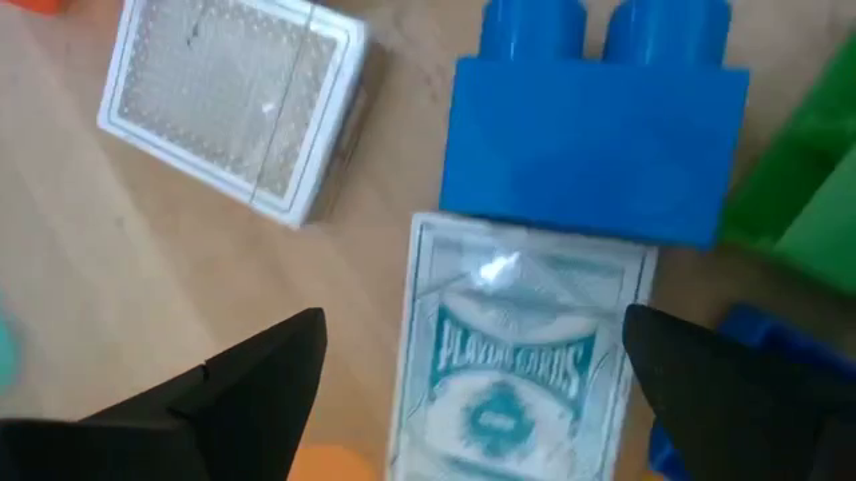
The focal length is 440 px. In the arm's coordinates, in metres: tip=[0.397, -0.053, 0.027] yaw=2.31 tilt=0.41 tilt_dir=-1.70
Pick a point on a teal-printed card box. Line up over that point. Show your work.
Teal-printed card box: at (515, 361)
Going straight down, the gripper lands at: (480, 310)
Gap right in the image ≈ 0.010 m
Gap up in the image ≈ -0.014 m
Image right, in the arm's axes = (cos(yaw), sin(yaw)) = (cos(2.31), sin(2.31)) = (-0.674, 0.739)
Image up, in the arm's axes = (-sin(yaw), cos(yaw)) = (-0.739, -0.674)
Move = gap right × image right + gap up × image up = 0.010 × (-0.674, 0.739) + (-0.014) × (-0.739, -0.674) = (0.004, 0.017) m
Target = tip + move = (0.397, -0.053) + (0.004, 0.017) = (0.401, -0.036) m
Length of the move = √(0.004² + 0.017²) = 0.017 m
Already lined up (within 0.02 m)? 0.017 < 0.02, so yes
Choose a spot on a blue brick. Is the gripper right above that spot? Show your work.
Blue brick: at (597, 134)
Going straight down, the gripper lands at: (480, 310)
Gap right in the image ≈ 0.030 m
Gap up in the image ≈ 0.045 m
Image right, in the arm's axes = (cos(yaw), sin(yaw)) = (cos(2.31), sin(2.31)) = (-0.674, 0.739)
Image up, in the arm's axes = (-sin(yaw), cos(yaw)) = (-0.739, -0.674)
Move = gap right × image right + gap up × image up = 0.030 × (-0.674, 0.739) + 0.045 × (-0.739, -0.674) = (-0.053, -0.008) m
Target = tip + move = (0.397, -0.053) + (-0.053, -0.008) = (0.344, -0.061) m
Length of the move = √((-0.053)² + (-0.008)²) = 0.054 m
Lined up (within 0.02 m)? 0.054 ≥ 0.02, so no
